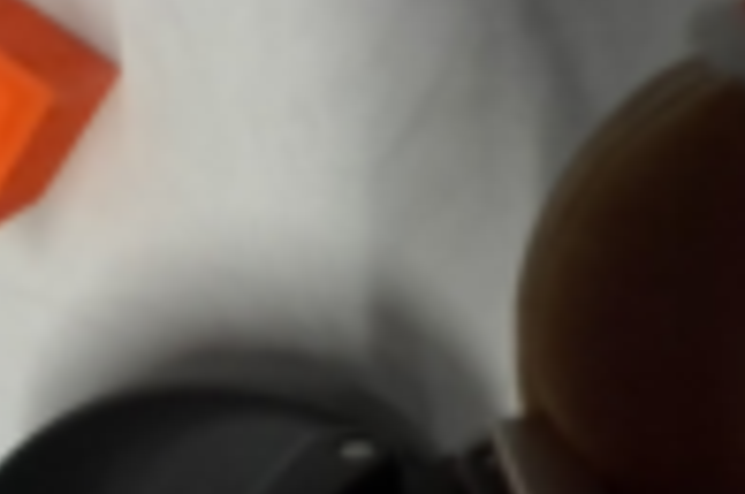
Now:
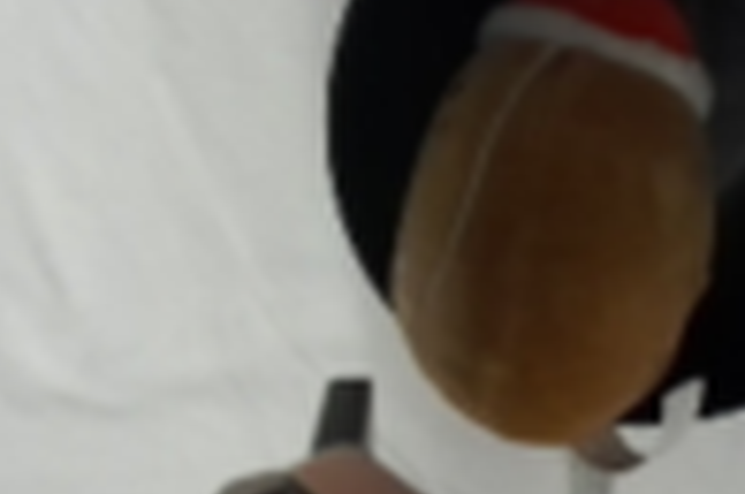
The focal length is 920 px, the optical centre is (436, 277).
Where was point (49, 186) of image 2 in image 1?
out of view
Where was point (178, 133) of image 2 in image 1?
out of view
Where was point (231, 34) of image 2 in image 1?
out of view
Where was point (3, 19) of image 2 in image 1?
out of view
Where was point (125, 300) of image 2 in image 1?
out of view
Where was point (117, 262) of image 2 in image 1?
out of view
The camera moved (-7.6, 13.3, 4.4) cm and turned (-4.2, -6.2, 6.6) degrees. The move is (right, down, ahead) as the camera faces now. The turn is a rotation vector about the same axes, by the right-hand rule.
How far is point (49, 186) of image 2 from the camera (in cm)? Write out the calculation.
Match in image 1: out of view, so can't triangulate
Estimated depth ≈ 32.9 cm
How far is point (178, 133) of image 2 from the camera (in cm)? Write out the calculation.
Match in image 1: out of view, so can't triangulate
Estimated depth ≈ 31.7 cm
